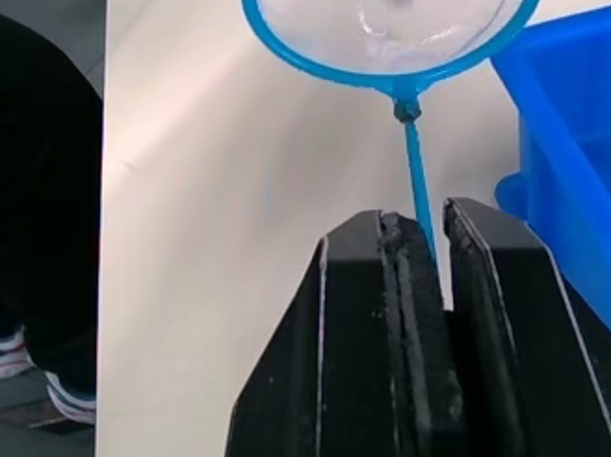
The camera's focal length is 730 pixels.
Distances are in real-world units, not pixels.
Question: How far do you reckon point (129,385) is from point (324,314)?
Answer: 22.1cm

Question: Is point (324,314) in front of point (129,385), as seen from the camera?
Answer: Yes

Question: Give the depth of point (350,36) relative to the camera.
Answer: 16.9cm

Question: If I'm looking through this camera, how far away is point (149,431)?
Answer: 26.2cm

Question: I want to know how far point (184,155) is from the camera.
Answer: 33.7cm

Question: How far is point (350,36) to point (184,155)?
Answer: 18.0cm

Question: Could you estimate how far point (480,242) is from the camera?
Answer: 7.7cm

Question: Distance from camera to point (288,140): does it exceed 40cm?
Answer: No

